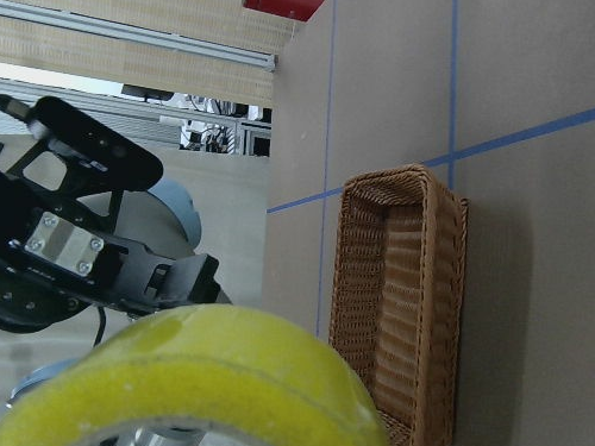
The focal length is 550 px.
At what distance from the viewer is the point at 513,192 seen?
0.535 metres

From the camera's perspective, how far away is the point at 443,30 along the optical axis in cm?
67.8

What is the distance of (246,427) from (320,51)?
1.058 metres

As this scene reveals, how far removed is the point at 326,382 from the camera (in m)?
0.132

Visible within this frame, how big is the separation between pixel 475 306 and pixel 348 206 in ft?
0.819

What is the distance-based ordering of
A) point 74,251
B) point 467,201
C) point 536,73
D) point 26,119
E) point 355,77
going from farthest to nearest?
point 355,77
point 467,201
point 536,73
point 26,119
point 74,251

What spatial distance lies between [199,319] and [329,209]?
864 millimetres

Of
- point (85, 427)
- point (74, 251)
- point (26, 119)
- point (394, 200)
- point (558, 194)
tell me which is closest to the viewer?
point (85, 427)

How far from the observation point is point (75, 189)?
366 mm

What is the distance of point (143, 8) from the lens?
1.710 meters

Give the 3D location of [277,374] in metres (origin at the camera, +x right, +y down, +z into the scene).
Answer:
(-0.004, 0.034, 0.123)

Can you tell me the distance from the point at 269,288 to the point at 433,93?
0.764 metres

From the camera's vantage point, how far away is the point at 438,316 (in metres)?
0.572

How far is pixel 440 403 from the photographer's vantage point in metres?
0.582

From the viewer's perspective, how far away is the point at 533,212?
1.660 feet

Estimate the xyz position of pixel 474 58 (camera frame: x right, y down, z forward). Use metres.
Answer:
(0.199, -0.185, 0.612)

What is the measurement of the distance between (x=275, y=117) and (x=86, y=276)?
1.140 meters

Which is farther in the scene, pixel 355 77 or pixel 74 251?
pixel 355 77

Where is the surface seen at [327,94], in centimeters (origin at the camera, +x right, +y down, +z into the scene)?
(5.8, -24.6, 104.9)

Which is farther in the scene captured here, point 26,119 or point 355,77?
point 355,77

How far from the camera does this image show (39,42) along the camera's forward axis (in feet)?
5.643

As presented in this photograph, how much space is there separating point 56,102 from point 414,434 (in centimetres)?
44.8

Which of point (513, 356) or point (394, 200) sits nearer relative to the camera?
point (513, 356)
